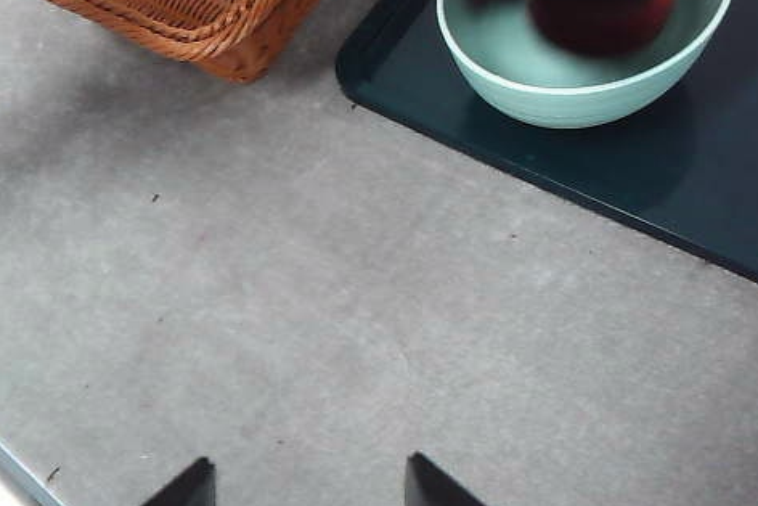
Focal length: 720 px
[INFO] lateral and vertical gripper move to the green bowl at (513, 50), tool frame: Right: 10.2 centimetres / up: 6.0 centimetres
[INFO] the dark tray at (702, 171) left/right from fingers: Right: 17.3 centimetres
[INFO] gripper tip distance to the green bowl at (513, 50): 30.0 centimetres
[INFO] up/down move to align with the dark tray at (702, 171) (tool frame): Up: 1.2 centimetres
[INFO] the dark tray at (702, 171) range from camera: 31.9 centimetres
